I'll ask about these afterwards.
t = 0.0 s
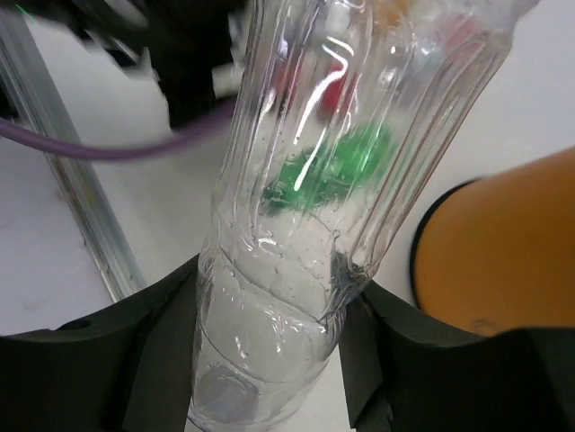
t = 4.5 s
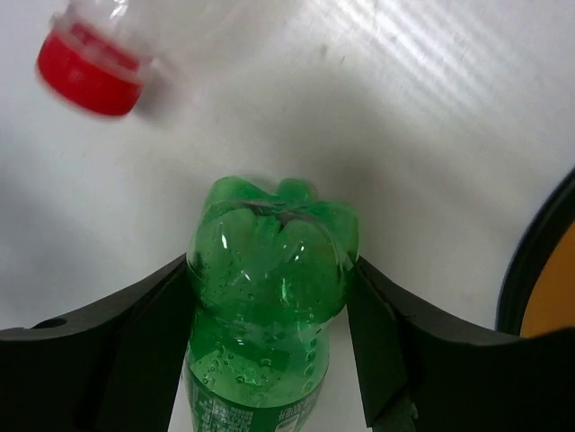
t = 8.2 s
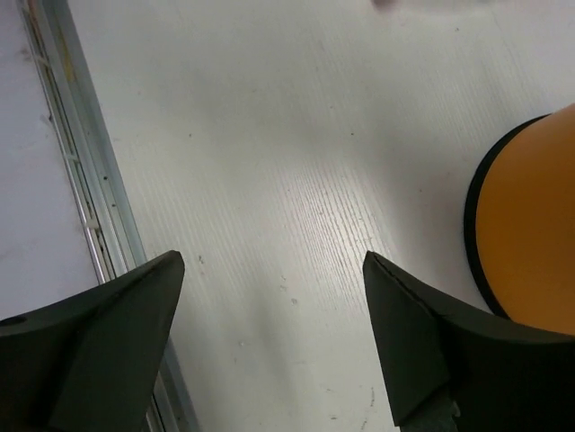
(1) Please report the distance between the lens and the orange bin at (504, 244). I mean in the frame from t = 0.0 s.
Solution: 24.9 cm
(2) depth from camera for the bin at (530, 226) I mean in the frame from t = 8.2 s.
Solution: 23.4 cm
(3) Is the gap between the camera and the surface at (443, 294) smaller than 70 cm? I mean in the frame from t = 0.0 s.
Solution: yes
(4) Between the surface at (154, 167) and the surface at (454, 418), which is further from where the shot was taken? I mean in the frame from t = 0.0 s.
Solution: the surface at (154, 167)
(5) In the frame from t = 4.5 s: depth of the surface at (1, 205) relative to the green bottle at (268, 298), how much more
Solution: 7.6 cm
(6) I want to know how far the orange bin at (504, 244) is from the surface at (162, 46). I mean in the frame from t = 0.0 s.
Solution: 26.5 cm
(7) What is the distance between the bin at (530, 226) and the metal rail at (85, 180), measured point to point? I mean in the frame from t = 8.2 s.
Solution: 34.5 cm
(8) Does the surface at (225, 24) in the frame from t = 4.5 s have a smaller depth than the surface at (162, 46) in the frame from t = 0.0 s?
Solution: yes
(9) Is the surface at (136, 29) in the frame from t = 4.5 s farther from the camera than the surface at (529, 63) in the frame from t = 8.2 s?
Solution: no
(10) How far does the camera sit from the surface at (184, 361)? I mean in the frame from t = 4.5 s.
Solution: 13.4 cm
